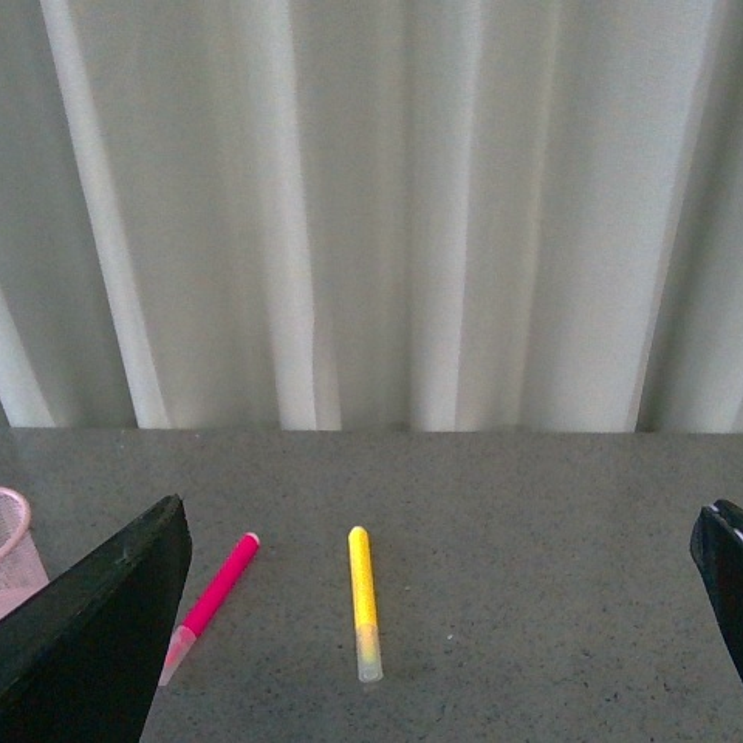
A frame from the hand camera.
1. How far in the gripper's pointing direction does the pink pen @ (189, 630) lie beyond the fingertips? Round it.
20 cm
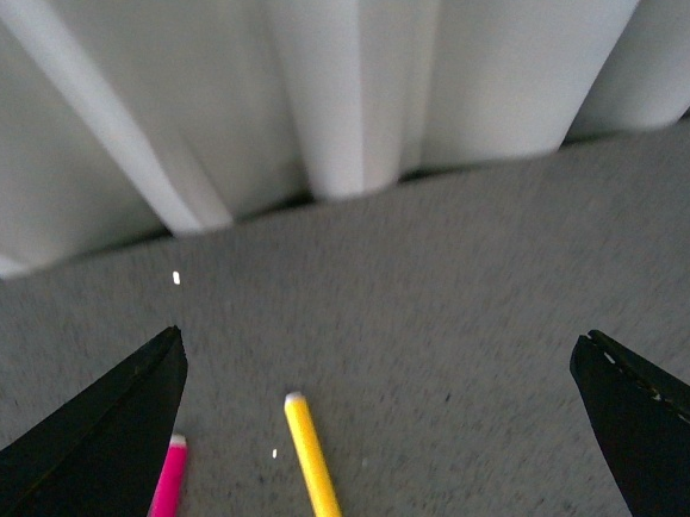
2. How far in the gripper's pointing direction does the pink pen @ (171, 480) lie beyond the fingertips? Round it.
10 cm
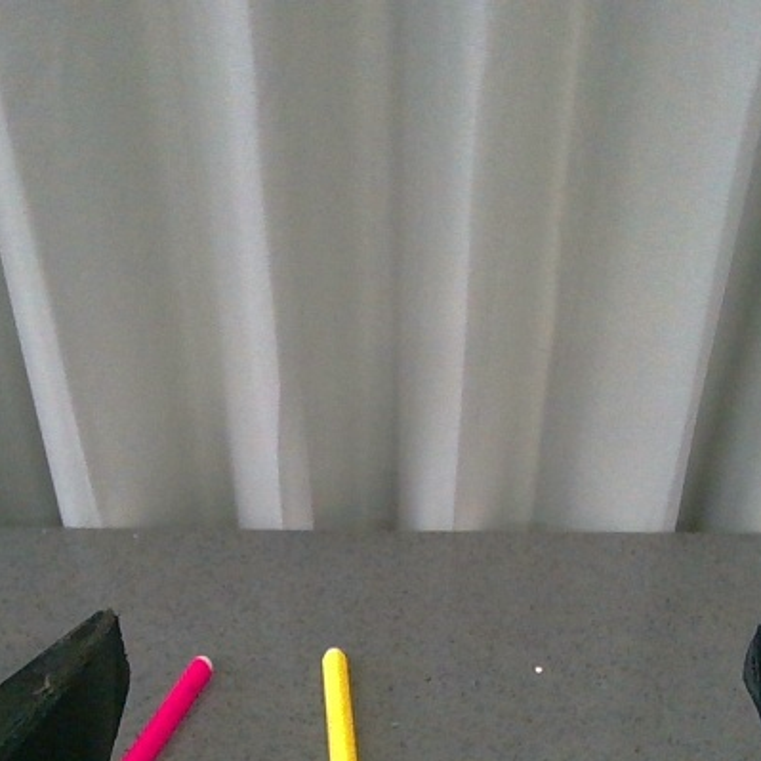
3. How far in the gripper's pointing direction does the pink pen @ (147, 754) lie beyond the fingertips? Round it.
22 cm
